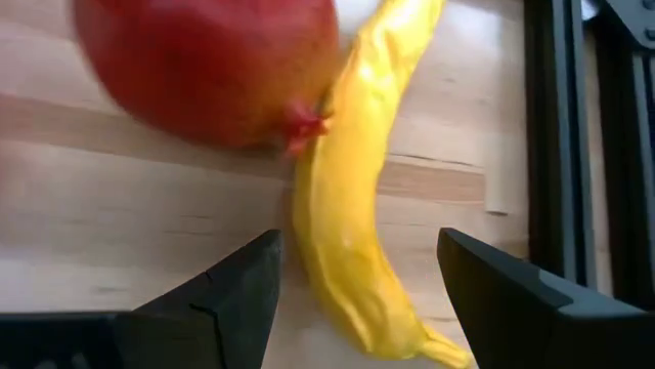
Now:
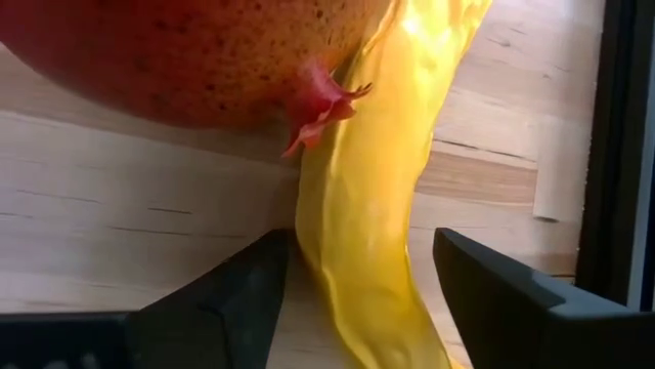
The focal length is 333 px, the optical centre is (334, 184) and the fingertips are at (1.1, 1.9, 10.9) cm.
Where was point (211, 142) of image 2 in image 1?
[226, 165]
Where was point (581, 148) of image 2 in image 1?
[520, 156]
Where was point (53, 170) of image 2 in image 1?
[113, 189]
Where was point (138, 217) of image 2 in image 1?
[172, 222]
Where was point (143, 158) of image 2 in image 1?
[177, 178]
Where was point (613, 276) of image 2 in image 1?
[555, 254]
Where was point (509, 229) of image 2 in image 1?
[467, 222]
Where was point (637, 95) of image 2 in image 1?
[553, 112]
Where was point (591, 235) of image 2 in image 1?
[534, 224]
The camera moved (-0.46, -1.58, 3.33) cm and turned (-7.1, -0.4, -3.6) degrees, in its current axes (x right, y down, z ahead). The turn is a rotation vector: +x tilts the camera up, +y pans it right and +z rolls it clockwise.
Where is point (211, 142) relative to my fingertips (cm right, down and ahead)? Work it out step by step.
Match in image 1: (226, 165)
Lens distortion: small
Corrected for the turn = (226, 165) rotated by (7.1, 0.4, 3.6) degrees = (230, 116)
Shift in y = 116 - 142 = -26 px
Pixels from centre = 116 - 184 = -68 px
Depth = (focal length · move down - pixels from centre · move ahead) / shift = (333 · (-1.58) - (-68) · 3.33) / (-26) = (-526.14 - (-226.44)) / (-26) = -299.7 / (-26) = 11.5 cm
Right of the camera = (x - centre x) · depth / focal length = (211 - 334) · 11.5 / 333 = -4.2 cm
Down from the camera = (y - centre y) · depth / focal length = (142 - 184) · 11.5 / 333 = -1.5 cm
Offset = (right, down, depth) - fingertips = (-4.2, -1.5, 11.5) - (1.1, 1.9, 10.9) = (-5.3, -3.4, 0.6) cm
If I closed now, would that point be between the fingertips? no
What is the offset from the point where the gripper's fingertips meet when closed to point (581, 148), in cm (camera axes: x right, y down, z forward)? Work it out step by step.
Match in image 1: (520, 156)
Lens distortion: small
Corrected for the turn = (520, 156) rotated by (7.1, 0.4, 3.6) degrees = (529, 126)
Shift in x = 529 - 581 = -52 px
Pixels from centre = 529 - 334 = 195 px
Depth = (focal length · move right - pixels from centre · move ahead) / shift = (333 · (-0.46) - 195 · 3.33) / (-52) = (-153.18 - 649.35) / (-52) = -802.53 / (-52) = 15.4 cm
Right of the camera ≈ 11.6 cm
Down from the camera ≈ -1.7 cm
Offset = (right, down, depth) - fingertips = (11.6, -1.7, 15.4) - (1.1, 1.9, 10.9) = (10.5, -3.6, 4.5) cm
If I closed now, would that point be between the fingertips? no
